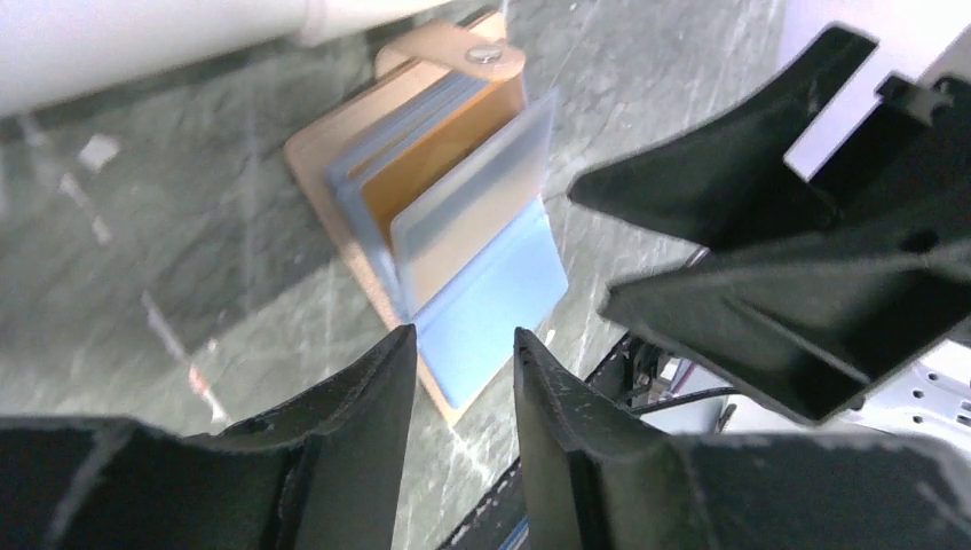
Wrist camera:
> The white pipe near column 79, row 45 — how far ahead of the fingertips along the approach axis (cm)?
0.7 cm.
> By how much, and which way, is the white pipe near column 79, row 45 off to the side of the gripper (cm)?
Left 6.7 cm.
